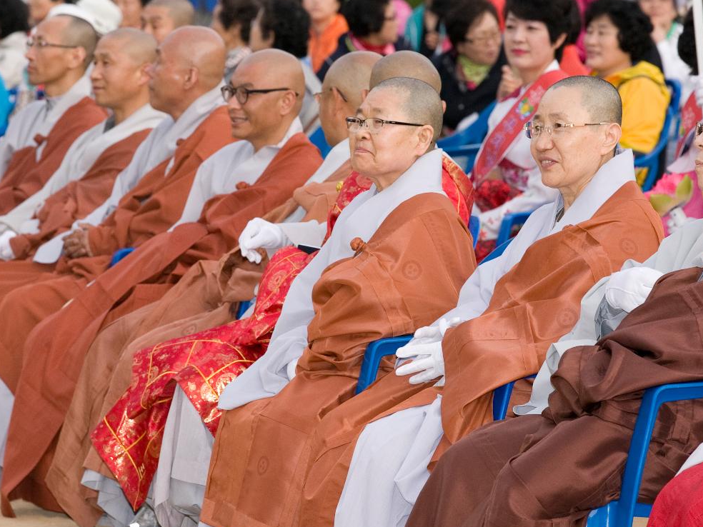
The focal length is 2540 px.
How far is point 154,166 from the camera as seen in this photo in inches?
453

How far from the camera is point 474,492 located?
20.2ft

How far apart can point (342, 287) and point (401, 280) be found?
178 mm

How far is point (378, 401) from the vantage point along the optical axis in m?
7.23

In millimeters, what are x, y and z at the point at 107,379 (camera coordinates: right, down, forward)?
(-892, 424, 9301)

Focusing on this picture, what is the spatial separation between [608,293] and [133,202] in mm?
4900

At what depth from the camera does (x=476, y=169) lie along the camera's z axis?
11.0 metres

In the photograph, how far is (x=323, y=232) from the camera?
910 cm

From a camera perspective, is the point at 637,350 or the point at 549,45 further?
the point at 549,45

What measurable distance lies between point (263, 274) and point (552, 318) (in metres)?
2.10

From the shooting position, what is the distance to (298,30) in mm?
13177

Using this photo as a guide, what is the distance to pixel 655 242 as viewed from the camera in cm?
710

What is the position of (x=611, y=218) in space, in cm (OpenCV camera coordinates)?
(72, -12, 703)

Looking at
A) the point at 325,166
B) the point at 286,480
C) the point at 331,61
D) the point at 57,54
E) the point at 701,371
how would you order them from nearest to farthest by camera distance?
1. the point at 701,371
2. the point at 286,480
3. the point at 325,166
4. the point at 57,54
5. the point at 331,61

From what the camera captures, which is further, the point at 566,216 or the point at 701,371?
the point at 566,216

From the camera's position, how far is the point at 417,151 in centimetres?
813

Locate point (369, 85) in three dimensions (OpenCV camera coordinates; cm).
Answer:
(7, -67, 957)

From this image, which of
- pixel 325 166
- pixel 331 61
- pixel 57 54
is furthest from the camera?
pixel 331 61

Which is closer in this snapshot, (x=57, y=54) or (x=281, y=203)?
(x=281, y=203)

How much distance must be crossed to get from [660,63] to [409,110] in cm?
454

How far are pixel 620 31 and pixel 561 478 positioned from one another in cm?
599

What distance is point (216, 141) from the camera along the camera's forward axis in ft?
36.1

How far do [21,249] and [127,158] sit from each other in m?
0.79
